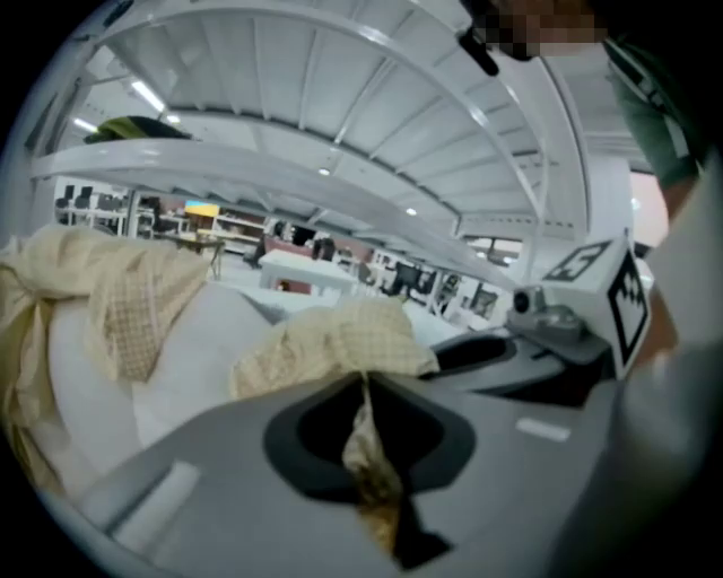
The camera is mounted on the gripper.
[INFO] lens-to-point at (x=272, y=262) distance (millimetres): 872
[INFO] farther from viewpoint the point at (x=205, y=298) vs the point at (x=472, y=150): point at (x=472, y=150)
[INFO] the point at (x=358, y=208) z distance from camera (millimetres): 268
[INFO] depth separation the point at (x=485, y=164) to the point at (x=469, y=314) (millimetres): 3396
